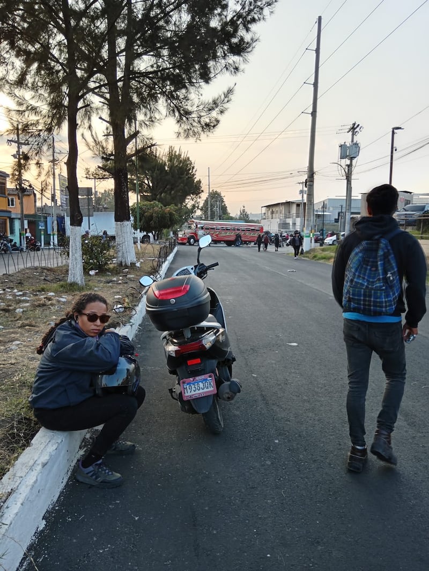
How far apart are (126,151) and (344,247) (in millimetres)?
13275

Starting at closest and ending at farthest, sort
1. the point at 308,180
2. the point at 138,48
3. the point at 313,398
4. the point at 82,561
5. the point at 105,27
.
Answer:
1. the point at 82,561
2. the point at 313,398
3. the point at 105,27
4. the point at 138,48
5. the point at 308,180

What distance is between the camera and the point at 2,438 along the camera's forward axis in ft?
9.52

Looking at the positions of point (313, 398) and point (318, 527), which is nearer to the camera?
point (318, 527)

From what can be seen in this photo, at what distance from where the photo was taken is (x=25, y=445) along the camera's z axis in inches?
113

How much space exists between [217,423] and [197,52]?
10020mm

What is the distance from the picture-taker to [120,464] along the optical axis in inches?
120

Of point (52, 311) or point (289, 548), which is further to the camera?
point (52, 311)

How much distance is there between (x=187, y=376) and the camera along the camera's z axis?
329cm

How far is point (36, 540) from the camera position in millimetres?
2264

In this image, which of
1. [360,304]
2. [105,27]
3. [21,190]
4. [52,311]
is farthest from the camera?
[21,190]

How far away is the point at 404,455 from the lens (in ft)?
10.3

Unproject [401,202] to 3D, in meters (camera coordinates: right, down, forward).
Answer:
(12.35, -5.51, 29.03)

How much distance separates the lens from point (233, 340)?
6312 millimetres

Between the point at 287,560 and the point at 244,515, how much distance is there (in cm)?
39

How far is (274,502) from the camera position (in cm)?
261

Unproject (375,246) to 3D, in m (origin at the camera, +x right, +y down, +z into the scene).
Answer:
(1.05, -0.25, 2.88)

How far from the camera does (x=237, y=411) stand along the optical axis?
389cm

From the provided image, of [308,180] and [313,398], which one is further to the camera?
[308,180]

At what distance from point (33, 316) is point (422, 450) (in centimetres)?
567

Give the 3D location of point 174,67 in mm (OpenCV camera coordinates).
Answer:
(-1051, -5658, 11398)

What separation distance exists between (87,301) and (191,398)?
3.48ft

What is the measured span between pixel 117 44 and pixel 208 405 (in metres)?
10.1
